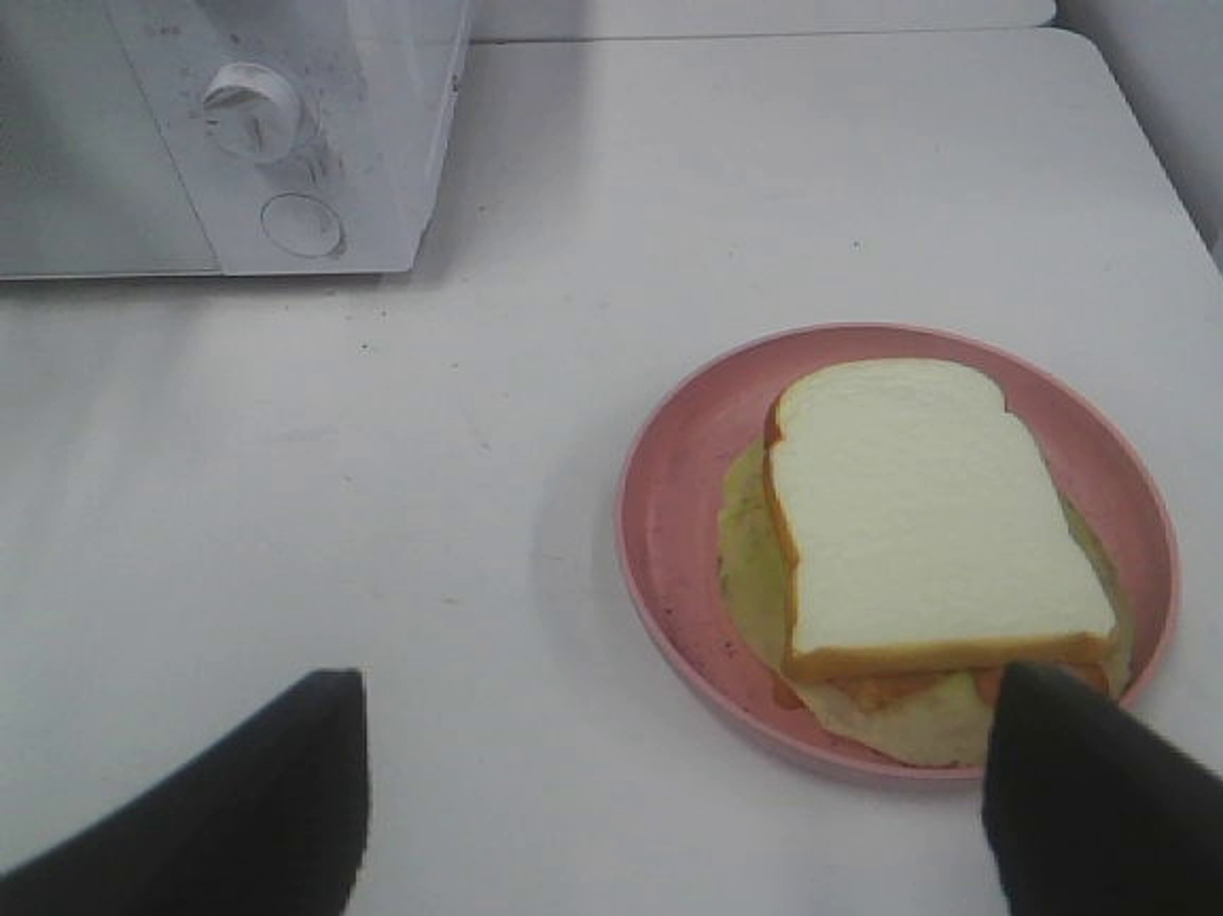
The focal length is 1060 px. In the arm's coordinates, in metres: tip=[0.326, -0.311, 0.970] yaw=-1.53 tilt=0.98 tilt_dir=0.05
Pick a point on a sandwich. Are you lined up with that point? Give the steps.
Sandwich: pixel (927, 548)
Going straight down, the gripper lands: below the picture
Gap right in the picture ≈ 0.090 m
Gap up in the picture ≈ 0.144 m
Picture right, in the arm's axes = (cos(yaw), sin(yaw)) = (cos(-1.53), sin(-1.53)) = (0.041, -0.999)
Picture up, in the arm's axes = (-sin(yaw), cos(yaw)) = (0.999, 0.041)
Move = gap right × picture right + gap up × picture up = 0.090 × (0.041, -0.999) + 0.144 × (0.999, 0.041) = (0.148, -0.084) m
Target = tip + move = (0.326, -0.311) + (0.148, -0.084) = (0.474, -0.395) m
Distance to move = √(0.148² + (-0.084)²) = 0.170 m
Lined up (within 0.02 m)? 0.170 ≥ 0.02, so no
